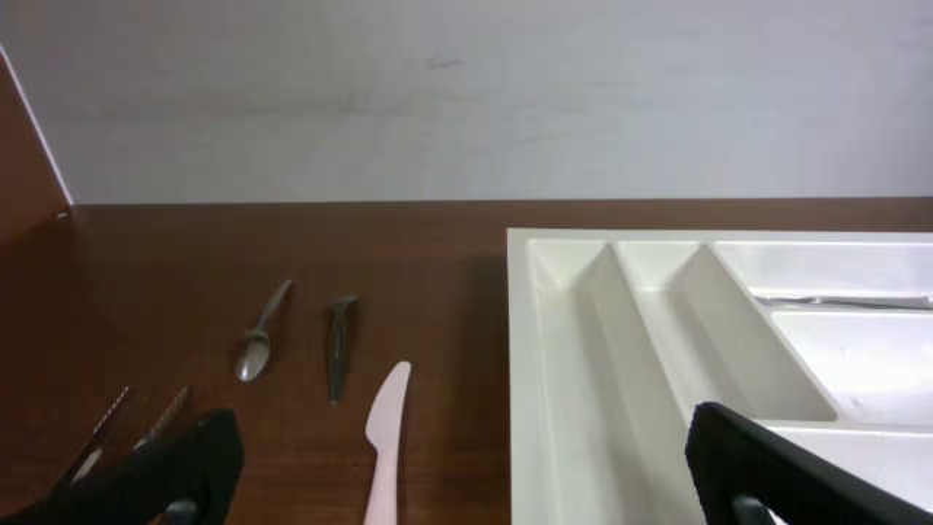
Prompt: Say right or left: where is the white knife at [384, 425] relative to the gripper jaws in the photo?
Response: left

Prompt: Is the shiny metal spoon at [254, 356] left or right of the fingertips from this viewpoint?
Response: left

